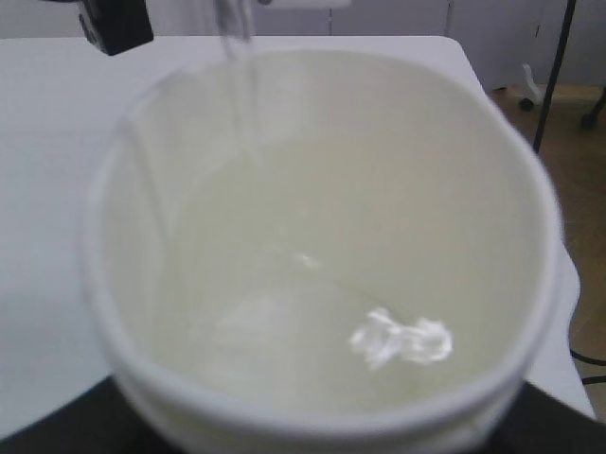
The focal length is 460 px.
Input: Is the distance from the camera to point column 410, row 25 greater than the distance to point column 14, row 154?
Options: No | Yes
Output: Yes
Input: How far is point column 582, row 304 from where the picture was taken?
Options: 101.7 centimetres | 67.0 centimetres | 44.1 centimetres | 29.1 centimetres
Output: 101.7 centimetres
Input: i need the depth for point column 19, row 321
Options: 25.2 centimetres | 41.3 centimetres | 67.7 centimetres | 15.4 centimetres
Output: 25.2 centimetres
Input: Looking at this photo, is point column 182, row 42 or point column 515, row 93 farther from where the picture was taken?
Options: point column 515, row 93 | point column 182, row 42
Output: point column 515, row 93
